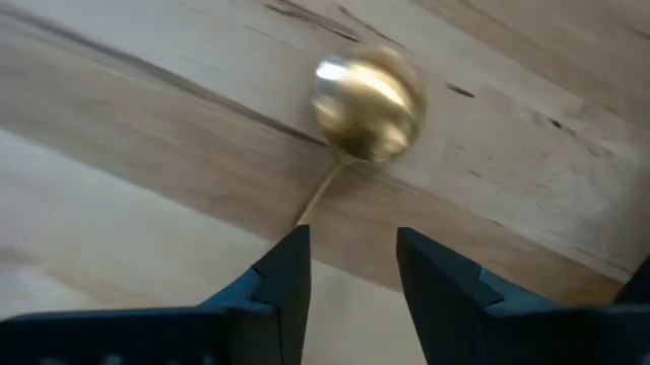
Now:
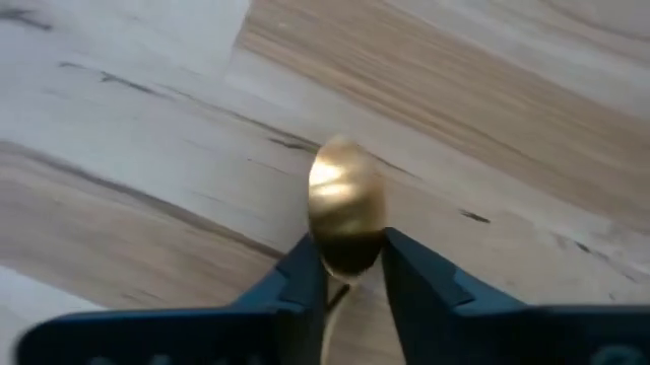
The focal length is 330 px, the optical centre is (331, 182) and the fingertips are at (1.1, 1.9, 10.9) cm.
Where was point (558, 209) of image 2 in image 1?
[537, 86]
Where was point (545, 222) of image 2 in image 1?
[524, 98]
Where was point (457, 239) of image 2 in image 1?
[442, 112]
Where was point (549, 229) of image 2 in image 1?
[527, 105]
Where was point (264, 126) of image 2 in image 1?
out of view
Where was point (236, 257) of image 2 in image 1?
[234, 126]
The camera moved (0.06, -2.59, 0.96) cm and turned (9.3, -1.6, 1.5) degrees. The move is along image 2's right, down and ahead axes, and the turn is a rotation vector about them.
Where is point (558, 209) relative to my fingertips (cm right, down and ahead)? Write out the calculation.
Same point in image 1: (537, 86)
Lens distortion: small
Corrected for the turn = (537, 86) rotated by (-9.3, 1.6, -1.5) degrees = (541, 135)
Disparity in y = 135 − 209 = -74 px
Pixels from centre = 135 − 182 = -47 px
Depth = (focal length × move down − pixels from centre × move ahead) / disparity = (330 × (-2.59) − (-47) × 0.96) / (-74) = (-854.7 − (-45.12)) / (-74) = -809.58 / (-74) = 10.9 cm
Right of the camera = (x − centre x) × depth / focal length = (558 − 331) × 10.9 / 330 = 7.5 cm
Down from the camera = (y − centre y) × depth / focal length = (209 − 182) × 10.9 / 330 = 0.9 cm
Offset = (right, down, depth) − fingertips = (7.5, 0.9, 10.9) − (1.1, 1.9, 10.9) = (6.4, -1.0, 0.0) cm
Between the fingers? no
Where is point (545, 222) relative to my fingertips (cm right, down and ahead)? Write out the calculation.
Same point in image 1: (524, 98)
Lens distortion: small
Corrected for the turn = (524, 98) rotated by (-9.3, 1.6, -1.5) degrees = (529, 147)
Disparity in y = 147 − 222 = -75 px
Pixels from centre = 147 − 182 = -35 px
Depth = (focal length × move down − pixels from centre × move ahead) / disparity = (330 × (-2.59) − (-35) × 0.96) / (-75) = (-854.7 − (-33.6)) / (-75) = -821.1 / (-75) = 10.9 cm
Right of the camera = (x − centre x) × depth / focal length = (545 − 331) × 10.9 / 330 = 7.1 cm
Down from the camera = (y − centre y) × depth / focal length = (222 − 182) × 10.9 / 330 = 1.3 cm
Offset = (right, down, depth) − fingertips = (7.1, 1.3, 10.9) − (1.1, 1.9, 10.9) = (6.0, -0.6, 0.0) cm
Between the fingers? no
